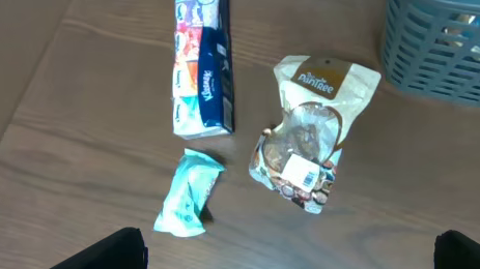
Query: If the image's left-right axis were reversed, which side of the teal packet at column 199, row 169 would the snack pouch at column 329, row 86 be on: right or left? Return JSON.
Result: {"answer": "left"}
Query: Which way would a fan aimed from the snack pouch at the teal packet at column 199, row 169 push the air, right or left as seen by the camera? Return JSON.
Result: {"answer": "left"}
